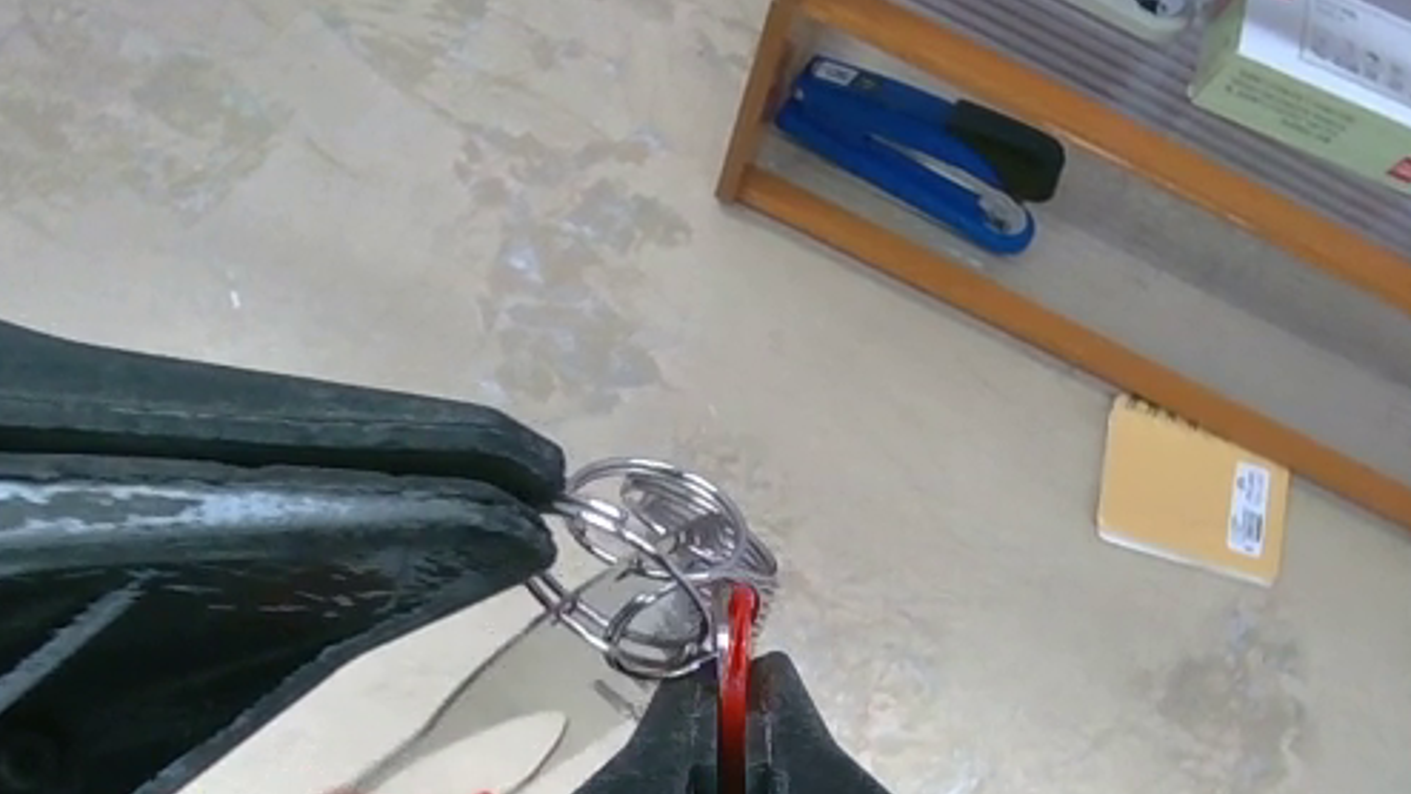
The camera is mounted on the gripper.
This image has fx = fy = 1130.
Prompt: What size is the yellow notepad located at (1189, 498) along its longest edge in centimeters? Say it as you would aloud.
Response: ten centimetres

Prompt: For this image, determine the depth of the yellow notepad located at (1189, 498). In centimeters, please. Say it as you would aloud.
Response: sixty centimetres

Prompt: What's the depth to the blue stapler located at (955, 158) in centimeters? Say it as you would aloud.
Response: fifty-eight centimetres

